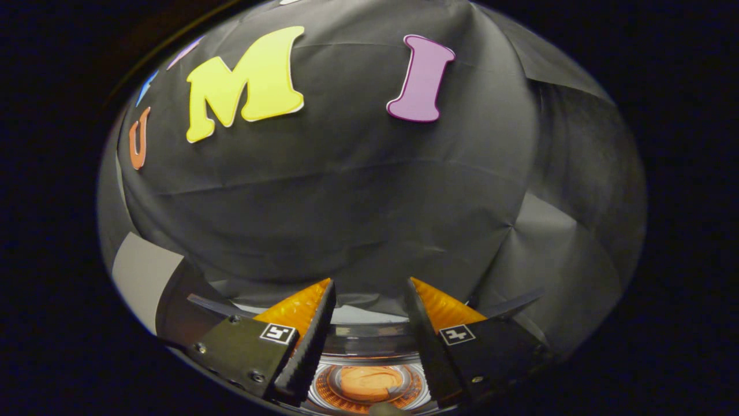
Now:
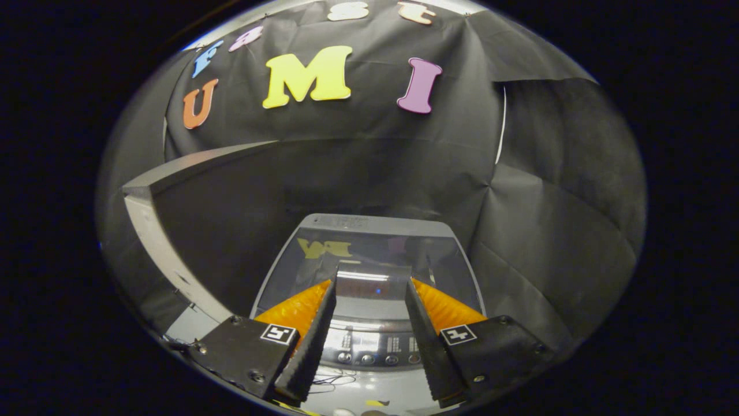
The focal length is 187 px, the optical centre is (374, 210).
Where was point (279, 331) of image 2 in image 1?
on the gripper
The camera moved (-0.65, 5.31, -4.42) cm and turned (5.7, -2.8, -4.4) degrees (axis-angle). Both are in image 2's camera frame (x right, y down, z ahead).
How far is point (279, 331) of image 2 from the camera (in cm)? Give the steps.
Same point in image 1: it moves with the camera, so can't triangulate
Estimated depth ~ 5.6 cm
